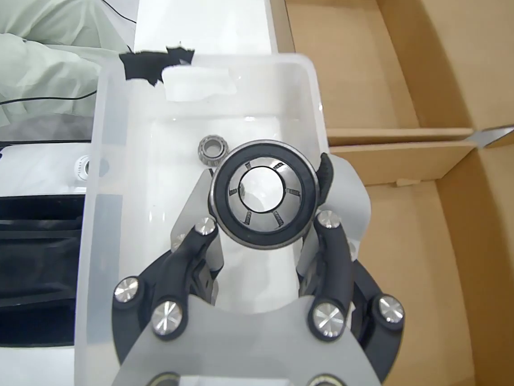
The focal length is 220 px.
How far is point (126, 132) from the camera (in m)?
0.270
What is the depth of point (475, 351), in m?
0.228
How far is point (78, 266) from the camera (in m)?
0.496
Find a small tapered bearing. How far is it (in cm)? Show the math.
Location: (210, 152)
Opposite edges: (202, 162), (222, 137)
Apparent span = sqrt((222 - 202)^2 + (162 - 137)^2) = 32 px
Actual span ≈ 3.8 cm
Depth = focal length * actual span / apparent span = 220 * 3.8 / 32 = 26.1 cm
